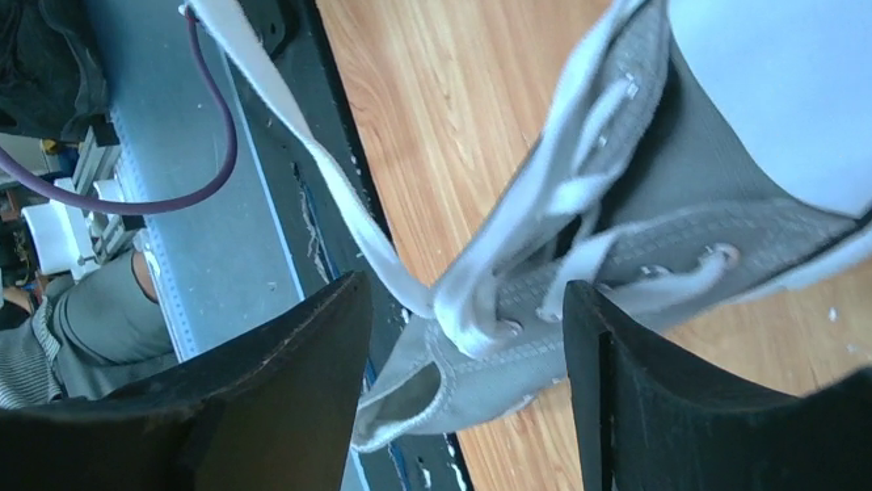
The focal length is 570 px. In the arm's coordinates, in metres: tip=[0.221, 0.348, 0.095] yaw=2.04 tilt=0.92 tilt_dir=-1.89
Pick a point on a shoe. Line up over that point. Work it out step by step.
Shoe: pixel (804, 75)
Going straight down, the gripper lands at: (493, 274)
Error right in the picture ~ 0.066 m
Error up in the picture ~ 0.054 m
Picture right, in the arm's axes = (cos(yaw), sin(yaw)) = (cos(2.04), sin(2.04)) = (-0.452, 0.892)
Picture up, in the arm's axes = (-sin(yaw), cos(yaw)) = (-0.892, -0.452)
Move = error right * picture right + error up * picture up = 0.066 * (-0.452, 0.892) + 0.054 * (-0.892, -0.452) = (-0.078, 0.034) m
Target = tip + move = (0.221, 0.348) + (-0.078, 0.034) = (0.143, 0.382) m
Length of the move = sqrt((-0.078)**2 + 0.034**2) = 0.085 m
Lined up to begin with (within 0.02 m)? 0.085 >= 0.02, so no
